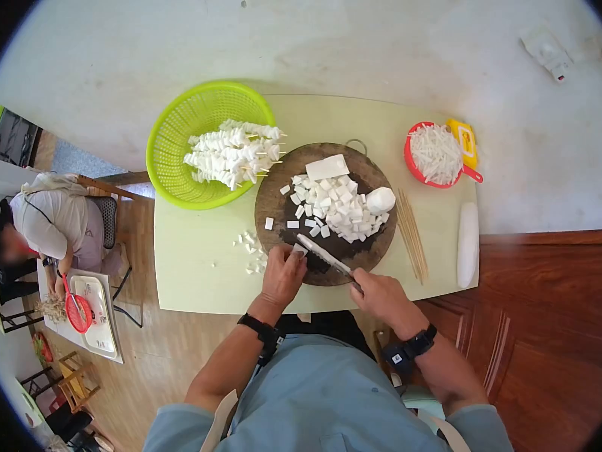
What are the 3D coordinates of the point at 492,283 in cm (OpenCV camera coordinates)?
(57.1, 17.5, 50.6)

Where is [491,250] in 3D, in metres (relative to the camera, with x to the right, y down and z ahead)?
(0.575, 0.078, 0.524)

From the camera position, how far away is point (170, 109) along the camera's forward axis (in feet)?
1.468

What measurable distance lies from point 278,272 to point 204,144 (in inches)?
12.82

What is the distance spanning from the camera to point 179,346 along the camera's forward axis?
1.138 m

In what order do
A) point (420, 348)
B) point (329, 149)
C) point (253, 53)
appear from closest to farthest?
1. point (420, 348)
2. point (253, 53)
3. point (329, 149)

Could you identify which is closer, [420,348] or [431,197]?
[420,348]

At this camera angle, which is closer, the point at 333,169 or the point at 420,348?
the point at 420,348

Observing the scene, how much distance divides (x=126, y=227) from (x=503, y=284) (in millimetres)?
1796

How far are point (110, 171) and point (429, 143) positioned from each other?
61.22 inches

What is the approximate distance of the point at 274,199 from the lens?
51.5cm

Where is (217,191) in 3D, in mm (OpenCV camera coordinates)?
(-202, -84, 534)

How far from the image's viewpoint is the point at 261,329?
1.295ft

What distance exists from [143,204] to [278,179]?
1.097m

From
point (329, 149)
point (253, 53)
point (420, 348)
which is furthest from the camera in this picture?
point (329, 149)

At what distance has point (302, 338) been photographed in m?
0.493

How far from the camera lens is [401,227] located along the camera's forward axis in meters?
0.570

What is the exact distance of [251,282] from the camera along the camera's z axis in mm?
535

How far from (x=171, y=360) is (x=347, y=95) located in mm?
1633

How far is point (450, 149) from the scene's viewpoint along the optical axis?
0.458 metres

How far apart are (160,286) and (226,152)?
0.386 meters

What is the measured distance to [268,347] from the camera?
40.7 cm
